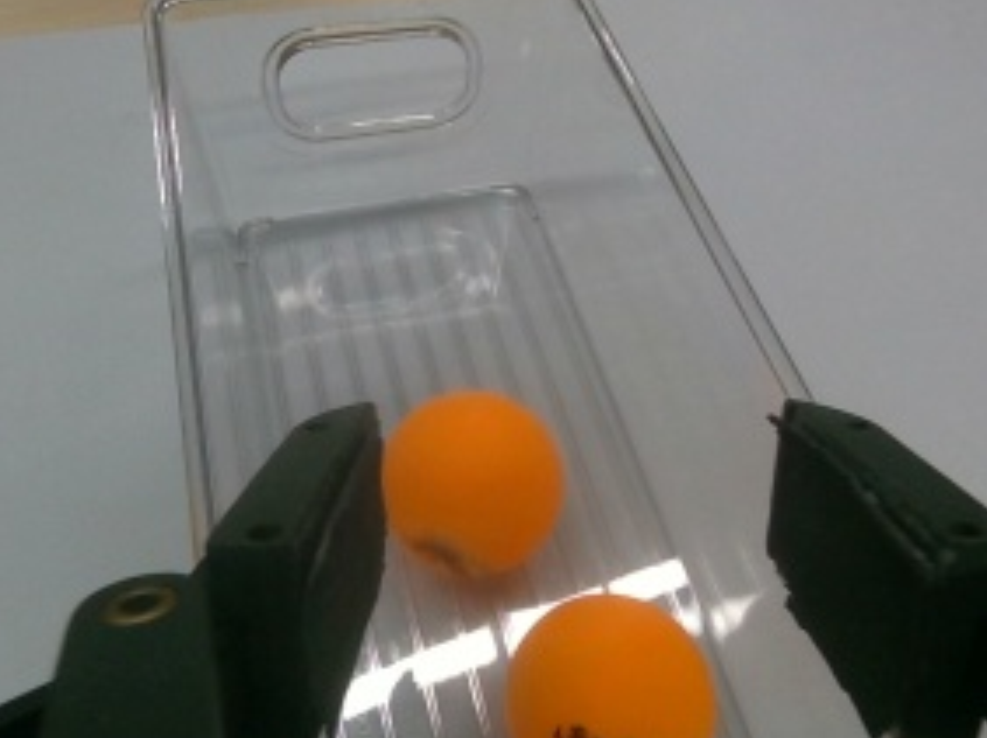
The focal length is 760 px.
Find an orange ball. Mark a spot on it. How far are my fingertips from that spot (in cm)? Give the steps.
Where the fingertips would meet: at (569, 463), depth ≈ 11.4 cm
Orange ball: at (610, 694), depth ≈ 13.4 cm
Forward = object depth - fingertip depth = 13.4 - 11.4 = 2.0 cm
Right of the fingertips ≈ 0.9 cm
Down from the fingertips ≈ 4.2 cm
Straight-line distance = sqrt(forward^2 + right^2 + down^2) = sqrt(2.0^2 + 0.9^2 + 4.2^2) = 4.7 cm
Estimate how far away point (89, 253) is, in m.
0.220
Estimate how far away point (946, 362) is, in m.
0.225
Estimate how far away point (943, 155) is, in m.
0.270
